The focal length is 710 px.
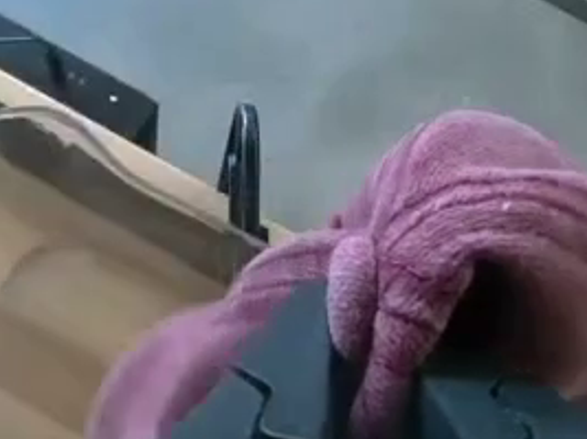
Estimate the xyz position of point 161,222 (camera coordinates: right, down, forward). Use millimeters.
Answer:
(-67, 1, 362)

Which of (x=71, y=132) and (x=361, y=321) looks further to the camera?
(x=71, y=132)

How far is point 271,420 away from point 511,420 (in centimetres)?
2.2

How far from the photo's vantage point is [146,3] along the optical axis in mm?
1407

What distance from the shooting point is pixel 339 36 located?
1481 mm

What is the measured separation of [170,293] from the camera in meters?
0.357

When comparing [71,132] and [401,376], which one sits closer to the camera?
[401,376]

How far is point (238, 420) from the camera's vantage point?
64 mm

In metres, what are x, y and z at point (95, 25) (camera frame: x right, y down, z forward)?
(-0.381, -0.375, 1.358)

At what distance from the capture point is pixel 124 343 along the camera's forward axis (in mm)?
343

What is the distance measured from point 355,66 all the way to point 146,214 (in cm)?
115.2

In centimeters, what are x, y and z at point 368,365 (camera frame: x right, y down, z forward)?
(0.9, 1.7, 8.7)

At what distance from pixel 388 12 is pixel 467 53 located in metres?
0.194

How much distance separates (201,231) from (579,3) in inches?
62.73

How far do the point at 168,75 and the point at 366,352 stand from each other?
4.305 ft

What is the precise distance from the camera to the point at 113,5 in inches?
54.58

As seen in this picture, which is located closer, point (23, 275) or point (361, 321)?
point (361, 321)

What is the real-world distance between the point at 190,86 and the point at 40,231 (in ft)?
3.365

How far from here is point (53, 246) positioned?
1.165 feet

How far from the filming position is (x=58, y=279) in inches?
13.74

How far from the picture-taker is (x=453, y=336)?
0.084 meters
